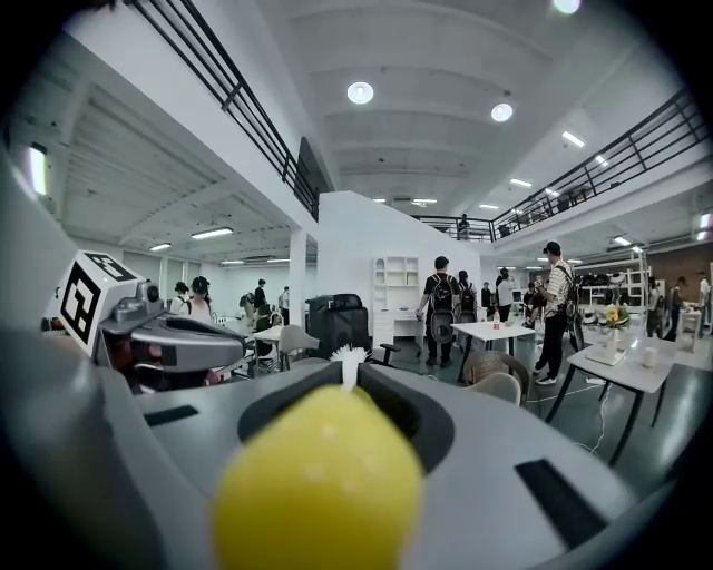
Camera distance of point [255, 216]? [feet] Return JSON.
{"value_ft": 9.6}
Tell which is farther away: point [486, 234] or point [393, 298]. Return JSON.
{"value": "point [486, 234]"}
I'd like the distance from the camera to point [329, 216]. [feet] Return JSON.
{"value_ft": 12.6}
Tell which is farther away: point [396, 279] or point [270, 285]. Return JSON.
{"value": "point [270, 285]"}
